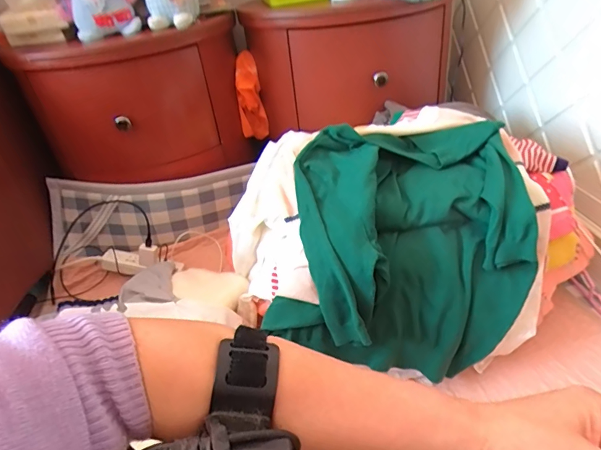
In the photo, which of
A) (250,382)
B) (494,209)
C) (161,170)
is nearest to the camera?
(250,382)

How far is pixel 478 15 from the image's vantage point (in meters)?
1.131

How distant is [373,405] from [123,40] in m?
0.849

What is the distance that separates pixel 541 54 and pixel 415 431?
0.958 m

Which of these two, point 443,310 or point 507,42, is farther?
point 507,42

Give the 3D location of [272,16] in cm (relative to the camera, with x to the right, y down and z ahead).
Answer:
(-6.7, -50.8, 101.9)

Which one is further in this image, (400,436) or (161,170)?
(161,170)

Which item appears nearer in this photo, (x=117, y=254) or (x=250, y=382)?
(x=250, y=382)

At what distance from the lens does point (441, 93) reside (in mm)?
1106

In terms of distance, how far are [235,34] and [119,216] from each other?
0.562 m

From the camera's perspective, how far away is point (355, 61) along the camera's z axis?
103.2 cm

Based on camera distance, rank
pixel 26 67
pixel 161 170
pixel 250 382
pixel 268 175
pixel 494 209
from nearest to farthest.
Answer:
pixel 250 382, pixel 494 209, pixel 268 175, pixel 26 67, pixel 161 170

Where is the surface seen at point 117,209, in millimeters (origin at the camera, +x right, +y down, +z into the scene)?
(-452, -39, 1032)

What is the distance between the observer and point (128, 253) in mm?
1052

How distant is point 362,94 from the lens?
43.59 inches

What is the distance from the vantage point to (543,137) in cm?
98.1

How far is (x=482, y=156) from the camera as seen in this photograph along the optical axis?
0.686 metres

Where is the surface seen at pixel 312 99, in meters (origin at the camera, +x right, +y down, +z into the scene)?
(0.031, -0.325, 1.083)

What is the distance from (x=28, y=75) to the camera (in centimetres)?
88.3

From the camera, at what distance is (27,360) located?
7.96 inches

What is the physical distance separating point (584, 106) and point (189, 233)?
3.103ft

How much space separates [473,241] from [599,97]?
46.2cm

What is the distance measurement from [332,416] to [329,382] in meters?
0.018
